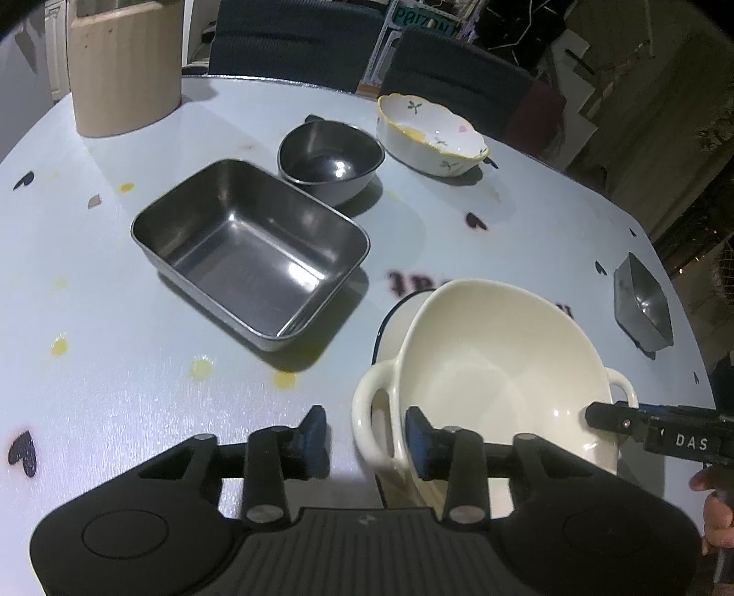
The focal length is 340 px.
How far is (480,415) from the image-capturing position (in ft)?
0.713

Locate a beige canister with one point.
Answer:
(123,63)

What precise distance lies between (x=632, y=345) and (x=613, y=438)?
9.70 inches

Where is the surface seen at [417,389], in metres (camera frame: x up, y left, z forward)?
(-0.031, -0.030, 0.202)

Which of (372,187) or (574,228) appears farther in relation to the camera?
(574,228)

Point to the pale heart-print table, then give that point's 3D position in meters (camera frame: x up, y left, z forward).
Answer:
(137, 366), at (-0.019, 0.142, 0.179)

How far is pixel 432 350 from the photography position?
0.208 meters

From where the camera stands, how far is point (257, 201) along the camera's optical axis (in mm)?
234

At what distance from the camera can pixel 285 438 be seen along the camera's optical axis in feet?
0.321

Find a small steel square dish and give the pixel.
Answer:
[642,302]

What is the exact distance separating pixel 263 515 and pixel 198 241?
22.5cm

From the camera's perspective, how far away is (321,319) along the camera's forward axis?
23.5cm

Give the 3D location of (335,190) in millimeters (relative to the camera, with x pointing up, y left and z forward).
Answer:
(113, 24, 248)

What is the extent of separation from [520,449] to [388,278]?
0.201m

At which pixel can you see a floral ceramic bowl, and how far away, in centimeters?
(431, 133), 40.0 centimeters

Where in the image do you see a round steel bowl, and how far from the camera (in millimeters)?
[330,155], 299 millimeters

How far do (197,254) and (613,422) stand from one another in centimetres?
31.2

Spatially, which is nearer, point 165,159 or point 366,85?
point 165,159

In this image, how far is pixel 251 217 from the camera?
24.5cm

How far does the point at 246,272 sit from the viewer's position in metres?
0.231

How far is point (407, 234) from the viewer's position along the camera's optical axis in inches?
11.76

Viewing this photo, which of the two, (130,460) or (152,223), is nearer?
(130,460)

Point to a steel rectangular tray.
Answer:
(247,247)
